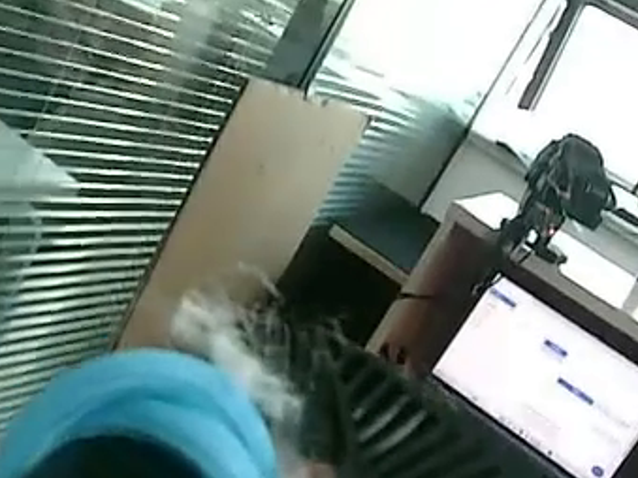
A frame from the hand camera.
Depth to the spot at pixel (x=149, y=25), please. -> 103.2 centimetres
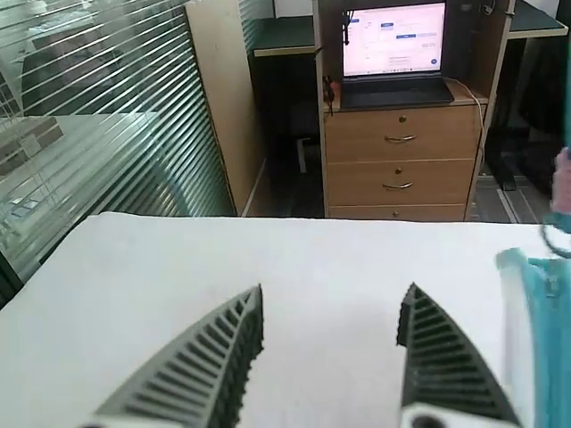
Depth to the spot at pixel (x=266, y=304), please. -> 49.4 centimetres
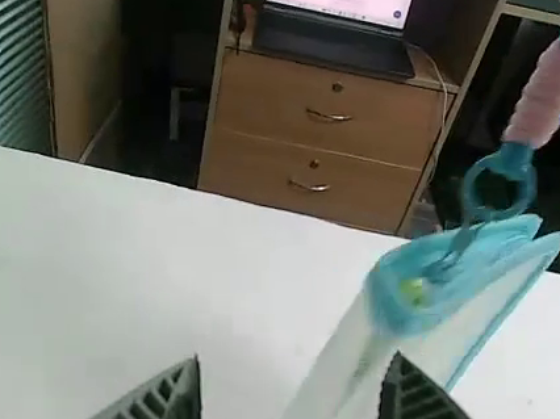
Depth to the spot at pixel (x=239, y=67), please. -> 125.9 centimetres
